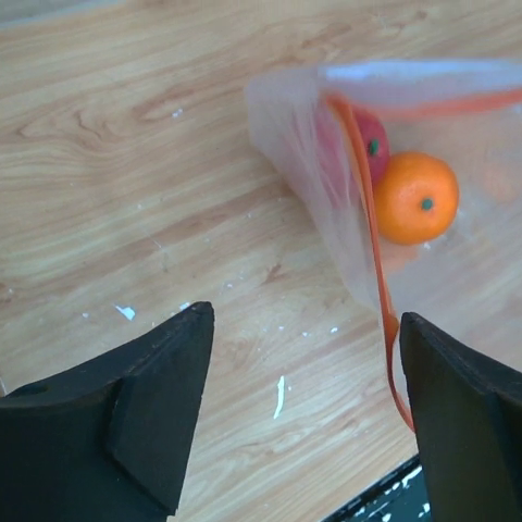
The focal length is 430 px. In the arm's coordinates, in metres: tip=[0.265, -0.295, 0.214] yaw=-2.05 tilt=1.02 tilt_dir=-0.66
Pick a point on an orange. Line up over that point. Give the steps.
Orange: at (417, 190)
Where the gripper would land: (233, 315)
Gap right in the image ≈ 0.123 m
Gap up in the image ≈ 0.097 m
Image right, in the arm's axes = (cos(yaw), sin(yaw)) = (cos(-2.05), sin(-2.05)) = (-0.461, -0.887)
Image up, in the arm's axes = (-sin(yaw), cos(yaw)) = (0.887, -0.461)
Move = gap right × image right + gap up × image up = 0.123 × (-0.461, -0.887) + 0.097 × (0.887, -0.461) = (0.029, -0.154) m
New position = tip + move = (0.265, -0.295) + (0.029, -0.154) = (0.294, -0.449) m
Distance to move = √(0.029² + (-0.154)²) = 0.157 m
Already lined up (within 0.02 m)? 0.157 ≥ 0.02, so no
